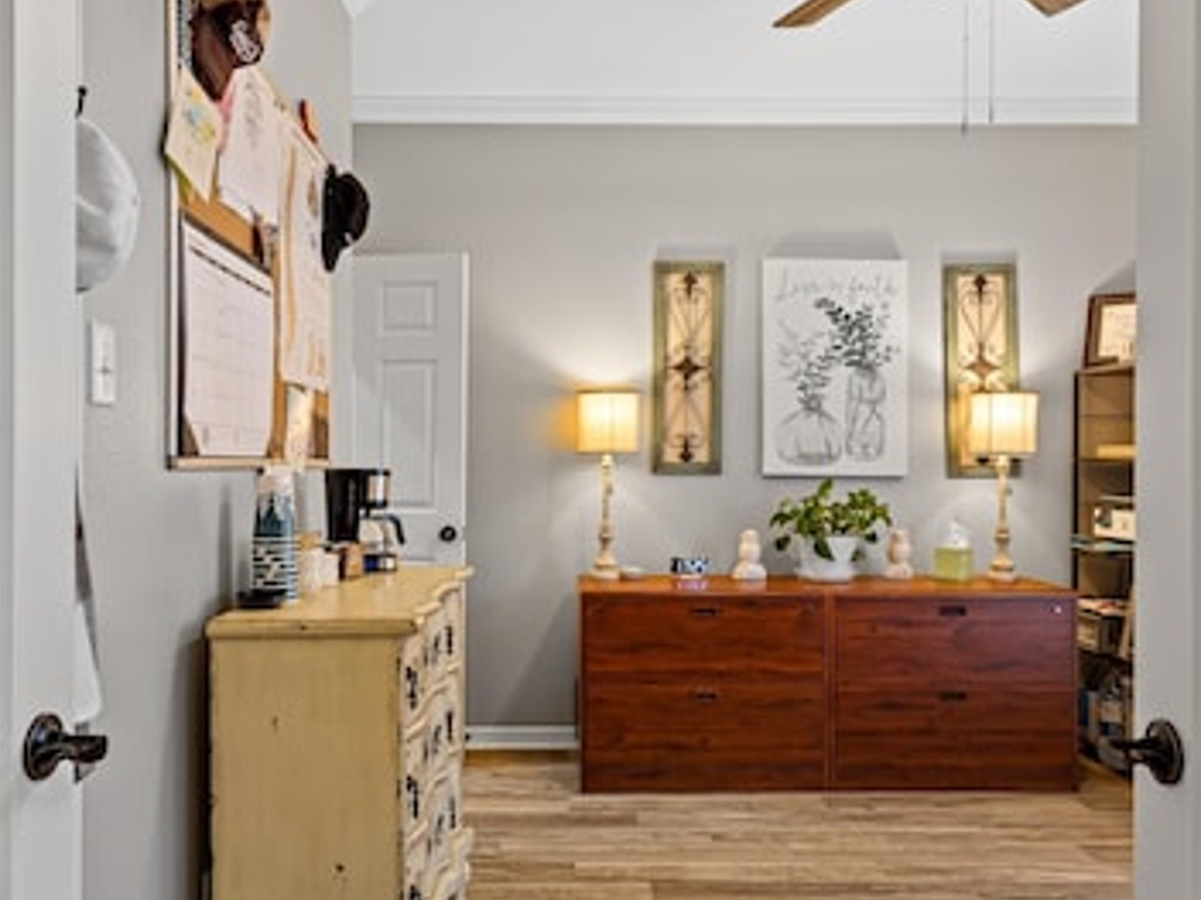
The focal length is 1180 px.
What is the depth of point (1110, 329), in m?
4.801
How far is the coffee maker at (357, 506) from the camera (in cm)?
318.9
